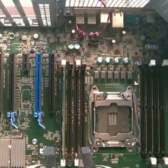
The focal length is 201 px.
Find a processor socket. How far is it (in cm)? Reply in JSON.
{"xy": [113, 114], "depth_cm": 31.2}
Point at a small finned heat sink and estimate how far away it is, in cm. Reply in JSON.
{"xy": [10, 152], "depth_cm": 30.3}
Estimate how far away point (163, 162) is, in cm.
29.7
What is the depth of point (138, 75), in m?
0.318
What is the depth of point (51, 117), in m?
0.313
